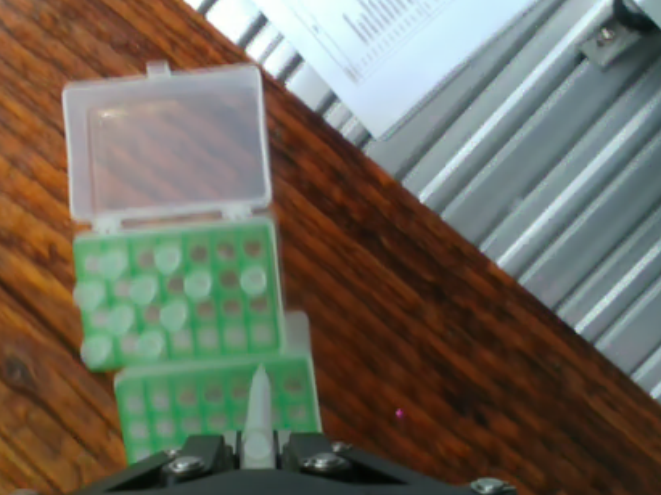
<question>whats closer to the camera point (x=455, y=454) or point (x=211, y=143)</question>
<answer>point (x=211, y=143)</answer>
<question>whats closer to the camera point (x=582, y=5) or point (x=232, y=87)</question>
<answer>point (x=232, y=87)</answer>
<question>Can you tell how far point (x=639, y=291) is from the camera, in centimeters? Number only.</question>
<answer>58.5</answer>
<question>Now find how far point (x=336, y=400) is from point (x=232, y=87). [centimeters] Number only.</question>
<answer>26.7</answer>
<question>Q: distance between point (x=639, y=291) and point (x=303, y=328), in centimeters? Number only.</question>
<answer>26.4</answer>
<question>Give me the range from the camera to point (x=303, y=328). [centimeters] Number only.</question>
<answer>52.9</answer>
